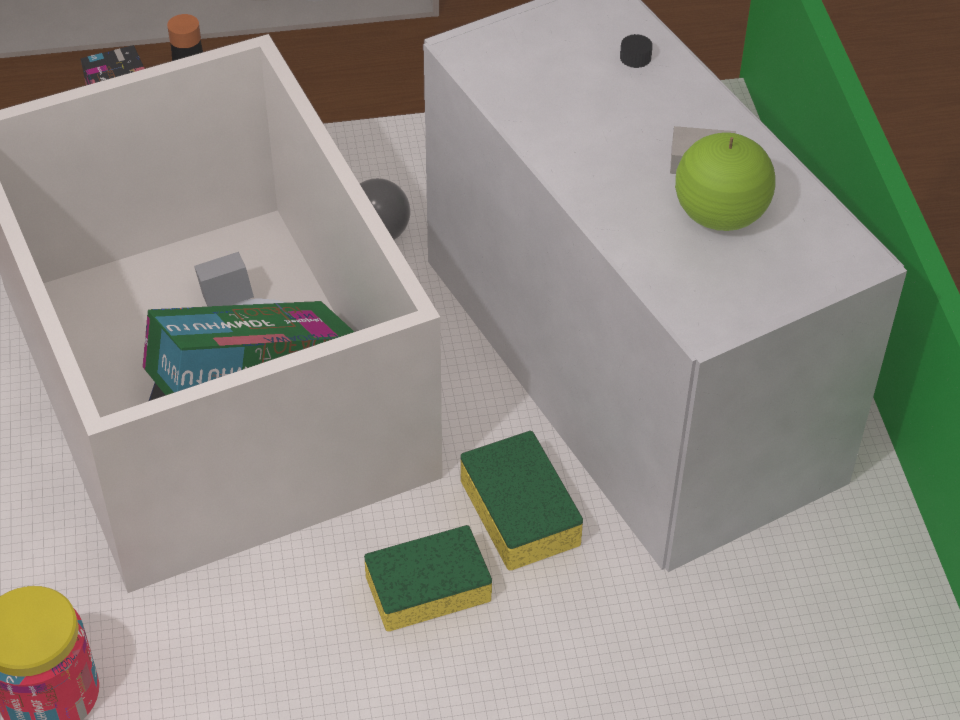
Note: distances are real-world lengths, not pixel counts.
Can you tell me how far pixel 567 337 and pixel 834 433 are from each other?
24.6cm

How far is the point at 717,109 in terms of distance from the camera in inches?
62.07

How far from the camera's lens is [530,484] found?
1.612m

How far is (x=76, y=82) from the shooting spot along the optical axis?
3.240 m

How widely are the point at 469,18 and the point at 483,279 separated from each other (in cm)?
173.5

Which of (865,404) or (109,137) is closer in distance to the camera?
(865,404)

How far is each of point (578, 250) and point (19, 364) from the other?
23.20 inches

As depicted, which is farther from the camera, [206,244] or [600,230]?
[206,244]

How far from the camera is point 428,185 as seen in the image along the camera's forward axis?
175.8cm

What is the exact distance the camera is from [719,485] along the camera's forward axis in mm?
1537

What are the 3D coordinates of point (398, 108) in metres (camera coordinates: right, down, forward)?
(-0.143, -0.443, 3.201)

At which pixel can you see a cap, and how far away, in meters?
(636,51), 1.603 meters

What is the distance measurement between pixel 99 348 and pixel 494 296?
1.274 feet

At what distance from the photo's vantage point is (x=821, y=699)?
1517 mm

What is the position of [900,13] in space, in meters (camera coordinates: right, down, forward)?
(0.783, -0.645, 3.385)

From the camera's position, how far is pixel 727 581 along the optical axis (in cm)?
159.4

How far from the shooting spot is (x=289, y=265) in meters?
1.835

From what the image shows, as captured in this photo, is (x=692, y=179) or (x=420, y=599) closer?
(x=692, y=179)
